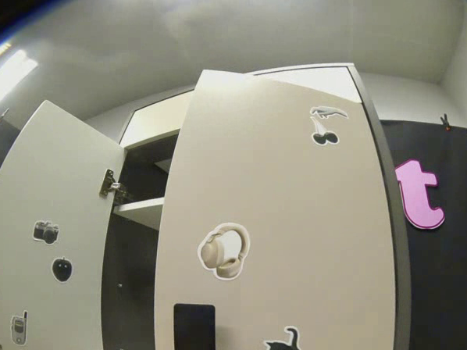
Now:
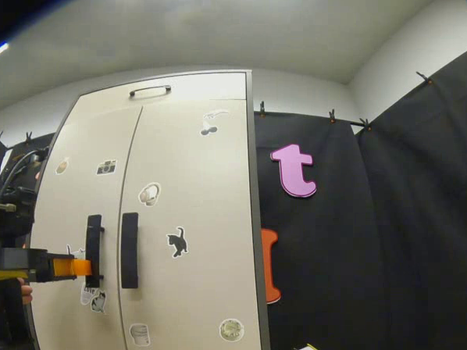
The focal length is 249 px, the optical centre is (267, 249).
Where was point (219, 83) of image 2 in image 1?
[324, 80]
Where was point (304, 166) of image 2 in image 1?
[429, 188]
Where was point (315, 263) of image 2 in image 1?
[444, 313]
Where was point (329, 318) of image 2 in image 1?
out of view
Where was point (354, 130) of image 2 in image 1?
out of view
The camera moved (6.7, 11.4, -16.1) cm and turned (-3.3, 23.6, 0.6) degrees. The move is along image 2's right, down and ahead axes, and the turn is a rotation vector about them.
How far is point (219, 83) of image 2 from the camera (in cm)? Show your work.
In image 1: (324, 80)
Lens distortion: too large to triangulate
Depth by eye ≈ 50.2 cm
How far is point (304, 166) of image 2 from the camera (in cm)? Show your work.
In image 1: (429, 188)
Lens distortion: too large to triangulate
Depth by eye ≈ 100.2 cm
